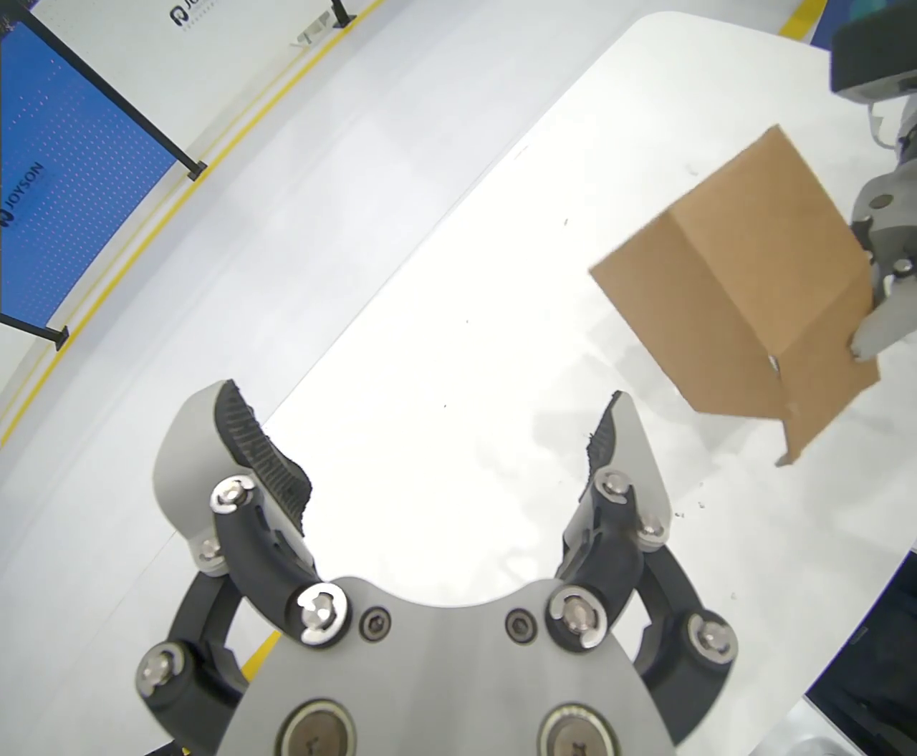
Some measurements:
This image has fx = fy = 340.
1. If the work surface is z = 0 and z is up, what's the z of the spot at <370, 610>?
30.9 centimetres
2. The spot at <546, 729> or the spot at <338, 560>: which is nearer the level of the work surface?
the spot at <338, 560>
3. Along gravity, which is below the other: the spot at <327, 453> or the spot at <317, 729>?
the spot at <327, 453>
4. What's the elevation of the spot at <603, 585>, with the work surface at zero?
29.2 centimetres
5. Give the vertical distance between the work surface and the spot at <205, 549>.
31.2 centimetres
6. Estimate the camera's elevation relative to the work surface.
37.3 centimetres
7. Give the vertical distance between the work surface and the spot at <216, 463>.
31.1 centimetres
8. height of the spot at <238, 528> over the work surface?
31.3 centimetres
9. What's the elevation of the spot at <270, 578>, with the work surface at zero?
31.2 centimetres
